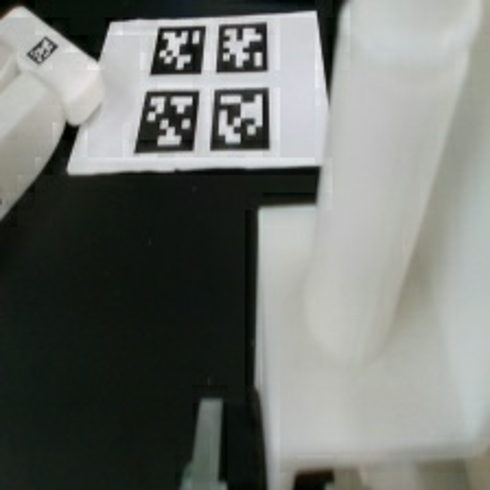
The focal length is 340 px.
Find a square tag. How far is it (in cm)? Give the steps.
Position in the image: (167, 123)
Edge pixels: (141, 122), (195, 122)
Apparent span = 195 - 141 = 54 px
True span ≈ 4.6 cm
Depth = focal length · true span / apparent span = 340 · 4.6 / 54 = 29.0 cm
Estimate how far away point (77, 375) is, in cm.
20.2
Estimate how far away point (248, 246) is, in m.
0.233
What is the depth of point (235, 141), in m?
0.273
